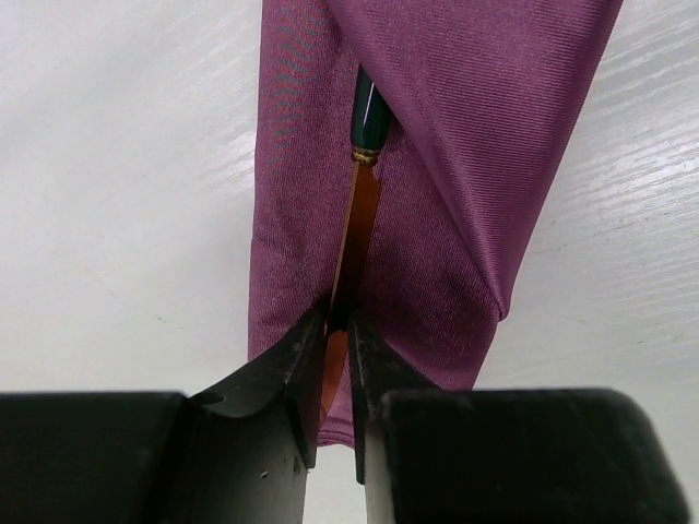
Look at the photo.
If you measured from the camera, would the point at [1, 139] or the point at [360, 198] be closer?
The point at [360, 198]
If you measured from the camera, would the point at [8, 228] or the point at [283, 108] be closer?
The point at [283, 108]
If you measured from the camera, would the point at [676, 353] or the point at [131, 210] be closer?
The point at [676, 353]
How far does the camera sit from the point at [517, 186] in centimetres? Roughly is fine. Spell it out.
Twelve centimetres
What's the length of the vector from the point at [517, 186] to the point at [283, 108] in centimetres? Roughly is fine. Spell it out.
Seven centimetres
